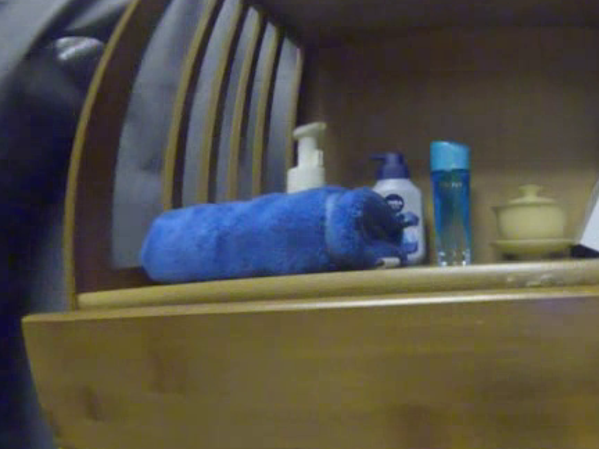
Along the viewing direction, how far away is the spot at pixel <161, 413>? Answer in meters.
0.213 m

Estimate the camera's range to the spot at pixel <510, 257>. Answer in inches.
15.9 in

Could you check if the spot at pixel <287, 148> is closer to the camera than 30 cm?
no

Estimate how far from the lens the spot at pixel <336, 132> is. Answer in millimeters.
611 mm

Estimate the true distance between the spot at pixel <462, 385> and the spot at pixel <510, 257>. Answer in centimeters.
29.4 cm

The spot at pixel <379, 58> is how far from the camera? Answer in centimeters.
60.6 cm

